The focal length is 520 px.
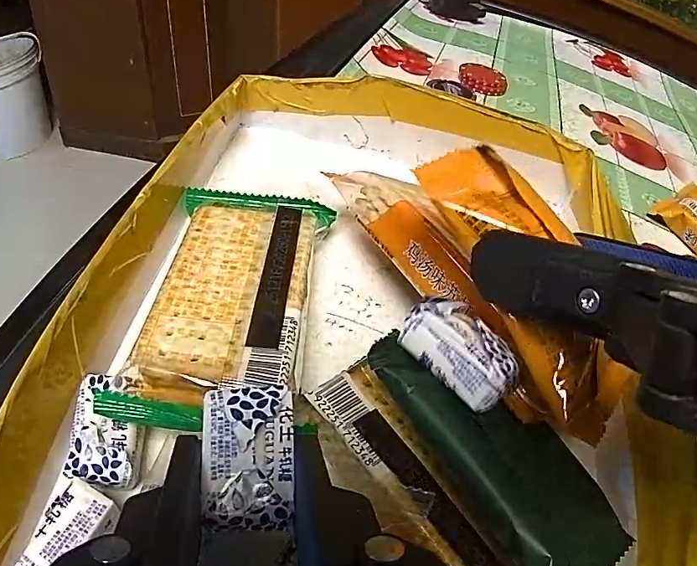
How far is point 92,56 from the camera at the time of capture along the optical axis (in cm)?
126.9

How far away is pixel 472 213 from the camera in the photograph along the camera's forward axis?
0.475 feet

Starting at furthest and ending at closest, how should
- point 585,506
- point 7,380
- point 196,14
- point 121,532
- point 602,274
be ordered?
point 196,14, point 7,380, point 585,506, point 602,274, point 121,532

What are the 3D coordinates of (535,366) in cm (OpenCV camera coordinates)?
(5.1, 2.1, 13.3)

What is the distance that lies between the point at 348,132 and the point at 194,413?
0.567ft

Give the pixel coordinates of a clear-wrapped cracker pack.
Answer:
[224, 287]

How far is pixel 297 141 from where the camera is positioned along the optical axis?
0.259 metres

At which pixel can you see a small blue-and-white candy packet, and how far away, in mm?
(242, 437), 111 mm

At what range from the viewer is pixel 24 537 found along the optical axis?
0.344 feet

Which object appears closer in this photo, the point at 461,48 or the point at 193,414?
the point at 193,414

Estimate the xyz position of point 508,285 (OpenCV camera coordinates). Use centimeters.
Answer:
(4.0, 0.0, 12.4)

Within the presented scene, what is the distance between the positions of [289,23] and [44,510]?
135.9 centimetres

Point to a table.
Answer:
[546, 56]

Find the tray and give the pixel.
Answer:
(437, 99)

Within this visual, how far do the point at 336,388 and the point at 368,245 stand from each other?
0.085 meters

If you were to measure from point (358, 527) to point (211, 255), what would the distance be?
4.38 inches

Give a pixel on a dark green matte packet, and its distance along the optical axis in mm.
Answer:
[505,480], 120 mm

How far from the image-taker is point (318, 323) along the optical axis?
7.47 inches

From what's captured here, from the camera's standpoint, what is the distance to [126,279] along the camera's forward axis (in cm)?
16.0

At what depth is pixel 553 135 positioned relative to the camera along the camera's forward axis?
23.6 cm

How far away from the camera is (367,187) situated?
0.190 meters

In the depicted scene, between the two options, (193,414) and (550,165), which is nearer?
(193,414)
